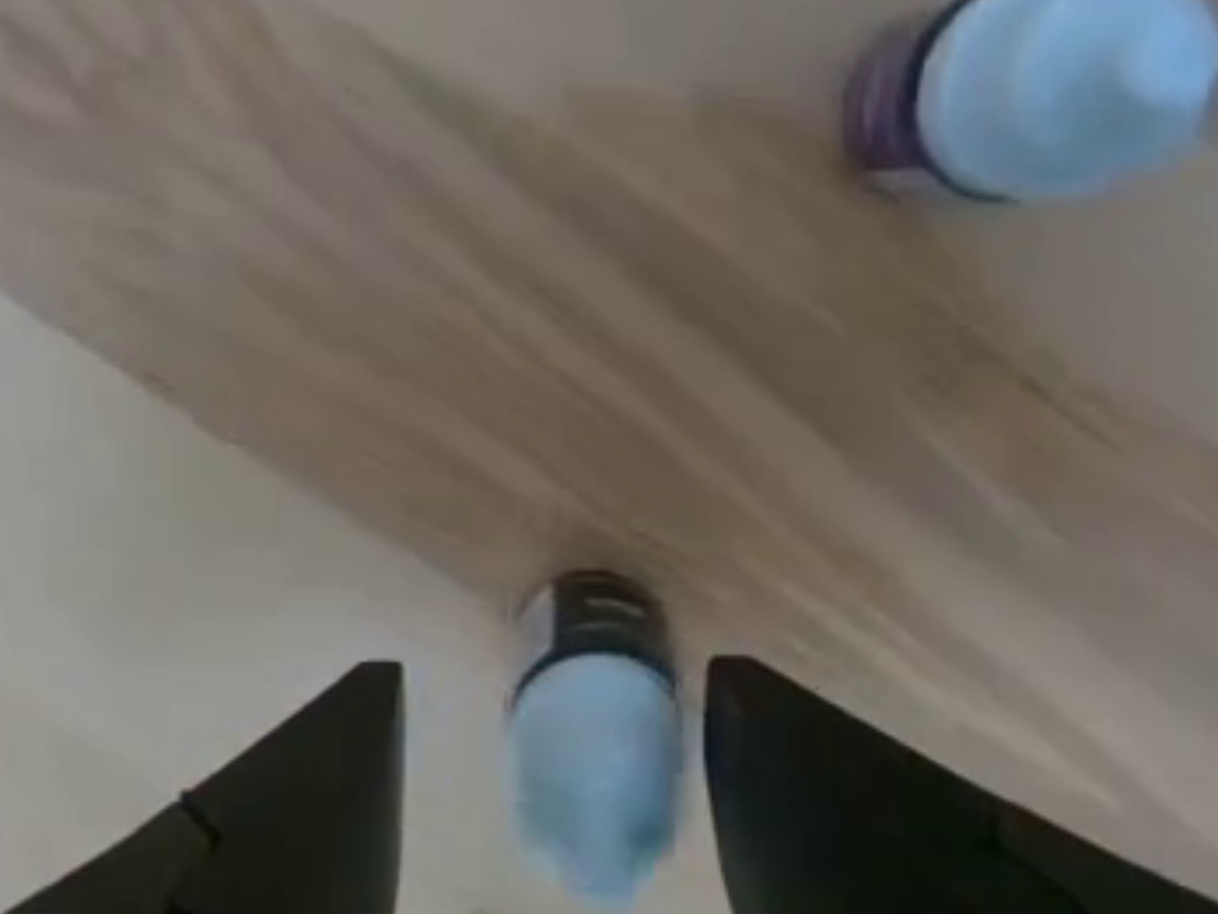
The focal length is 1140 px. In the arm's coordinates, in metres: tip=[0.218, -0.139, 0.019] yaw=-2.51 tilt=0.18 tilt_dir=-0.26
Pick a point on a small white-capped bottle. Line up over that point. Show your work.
Small white-capped bottle: at (1030, 92)
Where the gripper would land: (565, 716)
Offset right in the image ≈ 0.032 m
Offset up in the image ≈ 0.054 m
Image right, in the arm's axes = (cos(yaw), sin(yaw)) = (cos(-2.51), sin(-2.51)) = (-0.807, -0.590)
Image up, in the arm's axes = (-sin(yaw), cos(yaw)) = (0.590, -0.807)
Move = offset right × image right + offset up × image up = 0.032 × (-0.807, -0.590) + 0.054 × (0.590, -0.807) = (0.006, -0.062) m
Goal = tip + move = (0.218, -0.139) + (0.006, -0.062) = (0.224, -0.201) m
Length of the move = √(0.006² + (-0.062)²) = 0.062 m
Already lined up (within 0.02 m)? 0.062 ≥ 0.02, so no
